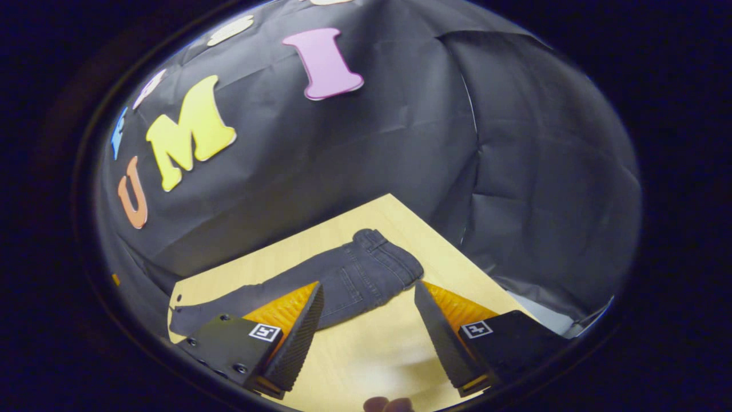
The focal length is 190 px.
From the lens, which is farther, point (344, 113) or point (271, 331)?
point (344, 113)

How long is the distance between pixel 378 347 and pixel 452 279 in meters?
0.159

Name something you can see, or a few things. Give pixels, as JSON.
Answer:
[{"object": "pale wooden counter", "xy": [366, 354]}]

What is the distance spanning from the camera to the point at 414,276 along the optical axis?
10.31 inches

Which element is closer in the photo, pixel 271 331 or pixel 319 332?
pixel 271 331

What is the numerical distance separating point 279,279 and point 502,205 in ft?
2.518

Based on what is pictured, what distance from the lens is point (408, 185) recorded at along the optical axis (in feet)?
1.797

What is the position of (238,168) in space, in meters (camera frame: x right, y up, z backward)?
(-0.348, 0.128, -0.392)

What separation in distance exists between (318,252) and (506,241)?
0.737 metres

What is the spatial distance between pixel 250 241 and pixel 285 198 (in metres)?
0.219

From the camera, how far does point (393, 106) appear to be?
1.380ft

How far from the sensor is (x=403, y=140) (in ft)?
1.560

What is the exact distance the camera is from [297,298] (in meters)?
0.110

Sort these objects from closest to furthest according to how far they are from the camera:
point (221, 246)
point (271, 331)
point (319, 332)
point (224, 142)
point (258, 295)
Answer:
1. point (271, 331)
2. point (319, 332)
3. point (258, 295)
4. point (224, 142)
5. point (221, 246)

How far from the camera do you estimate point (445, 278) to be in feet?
0.807

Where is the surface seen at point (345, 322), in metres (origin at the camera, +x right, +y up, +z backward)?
(-0.036, -0.203, -0.242)

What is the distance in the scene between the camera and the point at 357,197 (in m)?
0.535

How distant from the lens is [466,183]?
0.597 meters
